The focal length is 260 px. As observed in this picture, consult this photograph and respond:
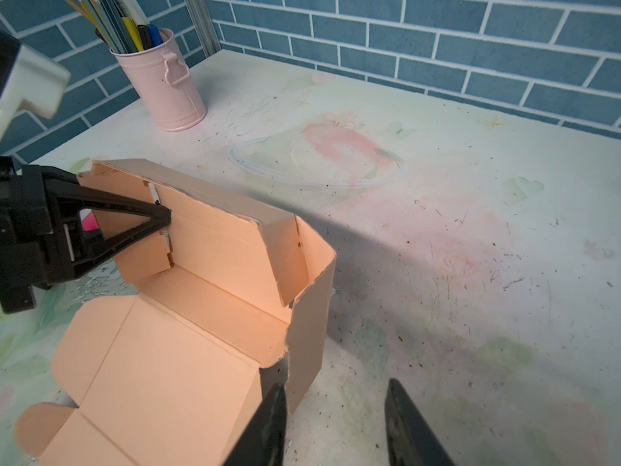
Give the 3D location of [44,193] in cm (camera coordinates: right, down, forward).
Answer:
(-16.3, -2.2, 17.6)

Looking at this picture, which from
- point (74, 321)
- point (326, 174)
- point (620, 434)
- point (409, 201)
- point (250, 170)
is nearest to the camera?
point (620, 434)

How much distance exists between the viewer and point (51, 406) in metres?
0.245

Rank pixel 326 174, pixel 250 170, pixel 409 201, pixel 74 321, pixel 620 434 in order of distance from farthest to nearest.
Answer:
pixel 250 170, pixel 326 174, pixel 409 201, pixel 74 321, pixel 620 434

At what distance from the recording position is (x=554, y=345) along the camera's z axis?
0.726 ft

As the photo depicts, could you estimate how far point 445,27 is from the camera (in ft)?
1.364

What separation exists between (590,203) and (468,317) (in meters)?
0.233

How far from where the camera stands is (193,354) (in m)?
0.204

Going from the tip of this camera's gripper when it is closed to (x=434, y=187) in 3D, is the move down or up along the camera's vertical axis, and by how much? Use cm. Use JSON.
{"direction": "up", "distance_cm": 11.1}

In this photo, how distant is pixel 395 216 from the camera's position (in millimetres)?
331

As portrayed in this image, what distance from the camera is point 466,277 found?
0.271 m

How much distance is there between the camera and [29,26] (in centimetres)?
48.6

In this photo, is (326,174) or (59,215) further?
(326,174)

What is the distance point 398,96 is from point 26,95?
496mm

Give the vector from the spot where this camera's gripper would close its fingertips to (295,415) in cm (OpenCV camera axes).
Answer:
(-1.9, 9.1, 12.7)

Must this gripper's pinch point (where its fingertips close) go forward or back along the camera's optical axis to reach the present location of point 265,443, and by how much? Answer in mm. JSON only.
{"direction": "back", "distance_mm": 26}

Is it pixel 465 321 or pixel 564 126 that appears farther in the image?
pixel 564 126

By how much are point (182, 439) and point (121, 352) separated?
0.291 feet

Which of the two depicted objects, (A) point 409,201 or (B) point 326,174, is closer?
(A) point 409,201

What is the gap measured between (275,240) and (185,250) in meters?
0.138

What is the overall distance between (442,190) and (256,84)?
45.0 centimetres

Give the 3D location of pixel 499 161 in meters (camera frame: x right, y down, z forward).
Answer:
(0.275, -0.096, 0.364)

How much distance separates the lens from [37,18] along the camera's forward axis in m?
0.489

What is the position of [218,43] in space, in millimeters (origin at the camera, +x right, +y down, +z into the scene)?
(-240, -468, 732)

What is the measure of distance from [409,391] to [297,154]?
0.337 meters

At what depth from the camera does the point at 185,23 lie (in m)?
0.682

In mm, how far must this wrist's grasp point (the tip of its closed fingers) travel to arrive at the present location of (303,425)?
155
